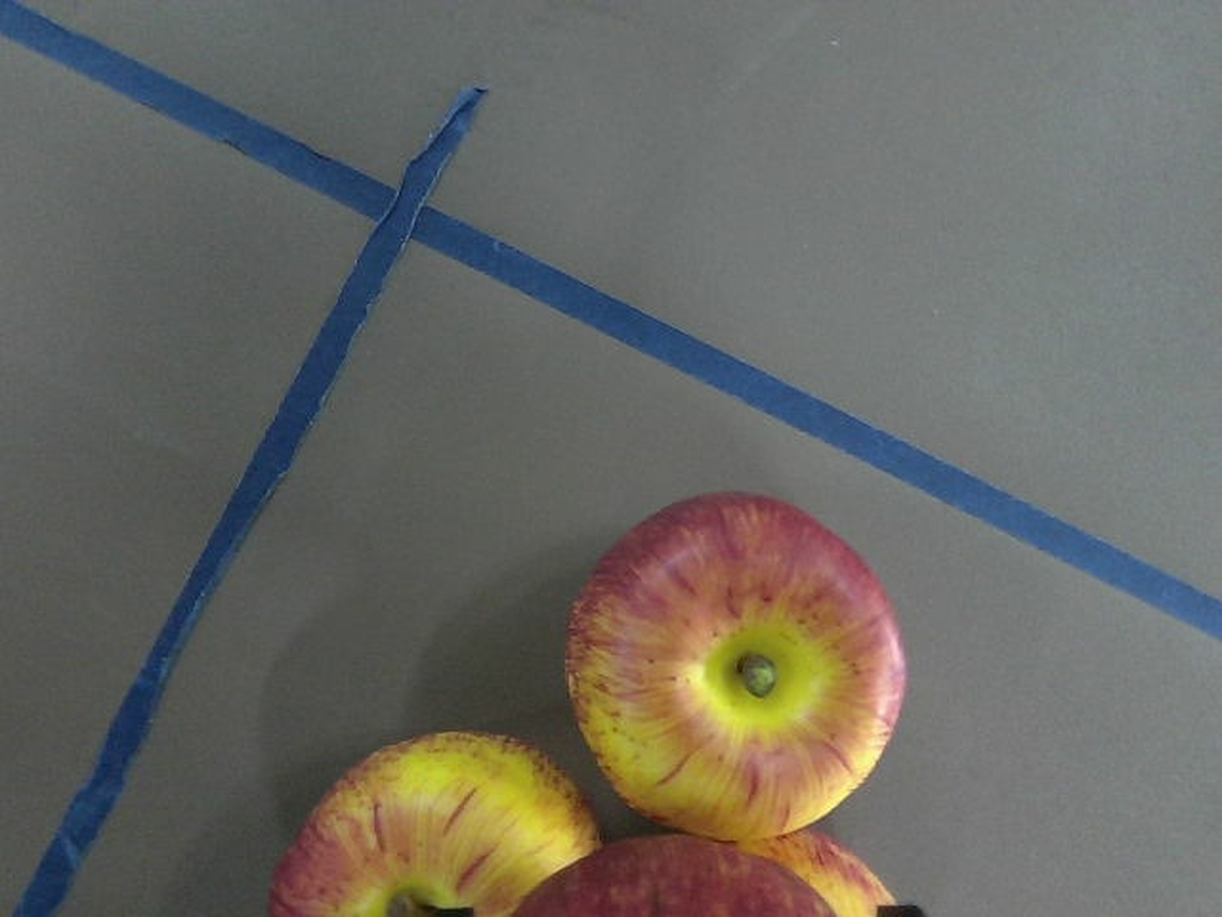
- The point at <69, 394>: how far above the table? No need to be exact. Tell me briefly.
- It's 0 in up.
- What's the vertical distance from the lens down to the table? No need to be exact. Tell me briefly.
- The camera is at 9 in.
